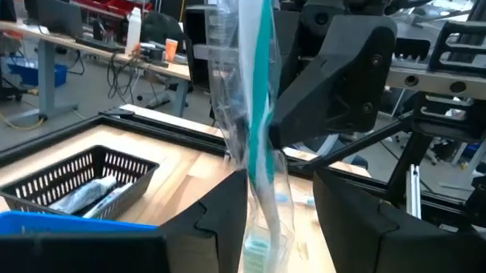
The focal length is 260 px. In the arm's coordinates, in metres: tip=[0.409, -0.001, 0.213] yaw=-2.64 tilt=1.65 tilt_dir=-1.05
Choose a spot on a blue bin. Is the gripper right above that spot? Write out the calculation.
Blue bin: pixel (20, 222)
Spot straight below the gripper: (282, 182)
Error right in the image: about -0.207 m
Error up in the image: about 0.118 m (as if seen from straight overhead; perspective puts the point's pixel below the landing spot)
Image right, in the arm's axes = (cos(yaw), sin(yaw)) = (cos(-2.64), sin(-2.64)) = (-0.877, -0.481)
Image up, in the arm's axes = (-sin(yaw), cos(yaw)) = (0.481, -0.877)
Move = error right * image right + error up * image up = -0.207 * (-0.877, -0.481) + 0.118 * (0.481, -0.877) = (0.238, -0.004) m
Target = tip + move = (0.409, -0.001) + (0.238, -0.004) = (0.647, -0.005) m
Distance to move = sqrt(0.238^2 + (-0.004)^2) = 0.238 m
Lined up (within 0.02 m)? 0.238 >= 0.02, so no
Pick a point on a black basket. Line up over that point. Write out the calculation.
Black basket: pixel (36, 190)
Spot straight below the gripper: (282, 182)
Error right in the image: about -0.246 m
Error up in the image: about 0.185 m (as if seen from straight overhead; perspective puts the point's pixel below the landing spot)
Image right, in the arm's axes = (cos(yaw), sin(yaw)) = (cos(-2.64), sin(-2.64)) = (-0.877, -0.481)
Image up, in the arm's axes = (-sin(yaw), cos(yaw)) = (0.481, -0.877)
Move = error right * image right + error up * image up = -0.246 * (-0.877, -0.481) + 0.185 * (0.481, -0.877) = (0.305, -0.044) m
Target = tip + move = (0.409, -0.001) + (0.305, -0.044) = (0.714, -0.045) m
Distance to move = sqrt(0.305^2 + (-0.044)^2) = 0.308 m
Lined up before moving (within 0.02 m)? 0.308 >= 0.02, so no
